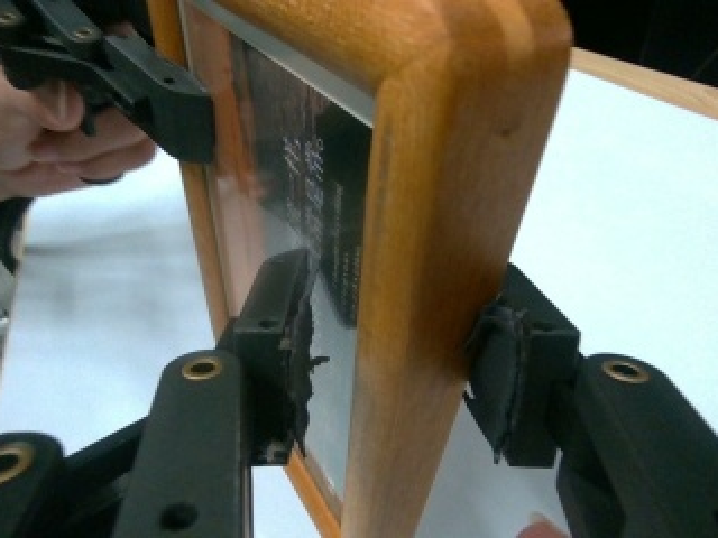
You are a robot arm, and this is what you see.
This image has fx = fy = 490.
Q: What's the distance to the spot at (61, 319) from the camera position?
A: 0.297 meters.
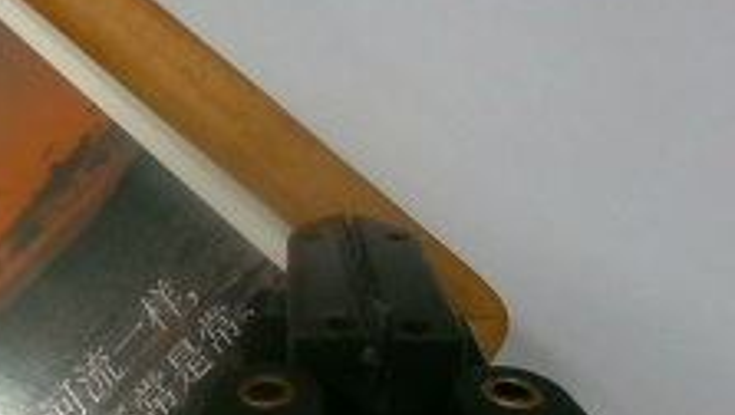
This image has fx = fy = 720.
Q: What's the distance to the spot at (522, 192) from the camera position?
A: 0.181 meters.
